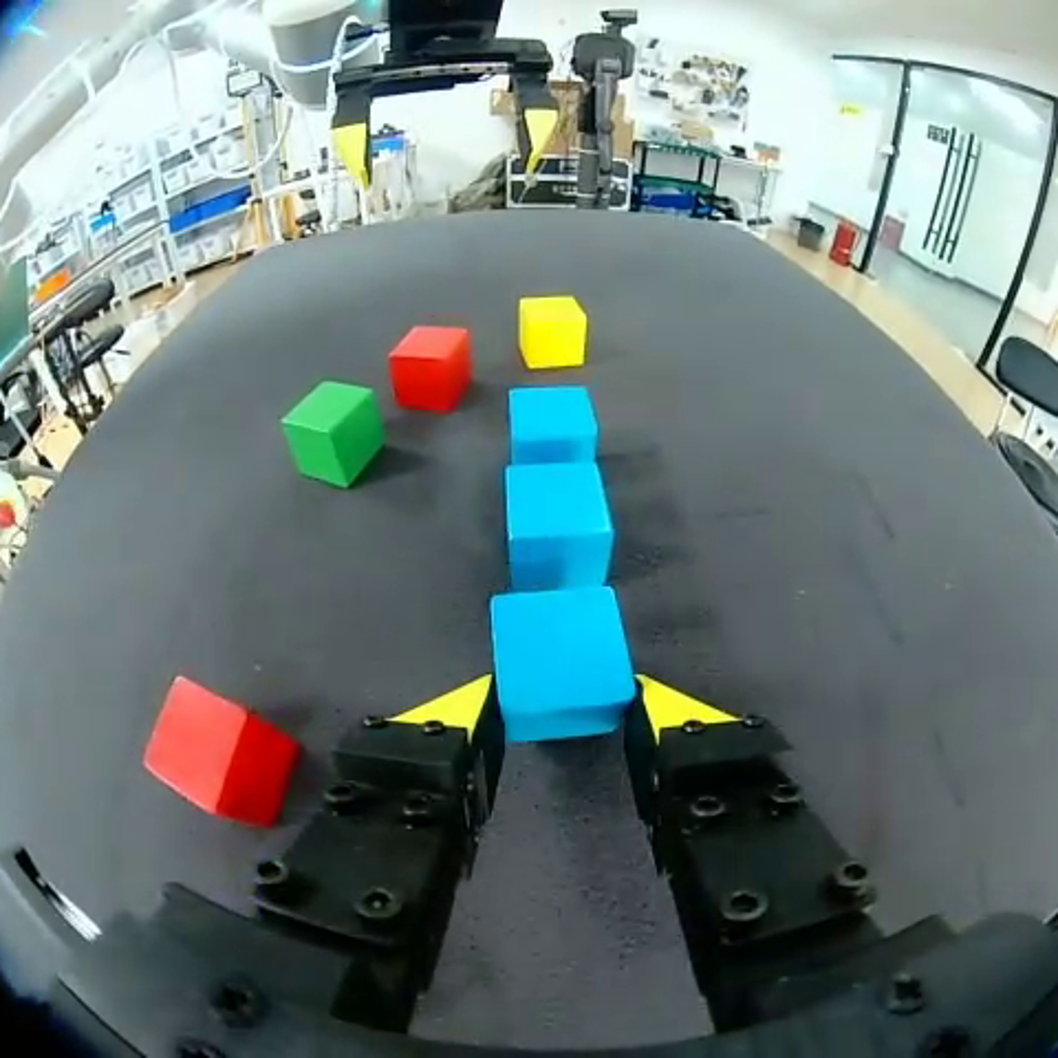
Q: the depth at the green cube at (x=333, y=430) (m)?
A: 0.157
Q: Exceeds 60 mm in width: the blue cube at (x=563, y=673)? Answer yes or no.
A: no
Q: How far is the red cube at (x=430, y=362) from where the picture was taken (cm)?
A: 19.3
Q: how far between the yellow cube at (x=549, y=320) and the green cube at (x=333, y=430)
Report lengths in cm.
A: 12.1
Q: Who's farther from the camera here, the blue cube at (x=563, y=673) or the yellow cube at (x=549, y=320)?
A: yellow cube
